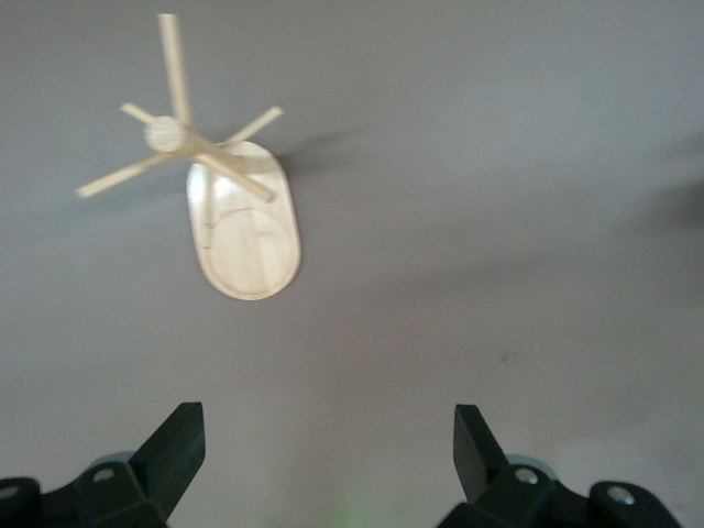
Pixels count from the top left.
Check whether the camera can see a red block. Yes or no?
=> No
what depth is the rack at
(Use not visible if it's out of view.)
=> The range from the camera to the rack is 23.2 inches.
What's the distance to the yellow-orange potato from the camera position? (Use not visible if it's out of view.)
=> not visible
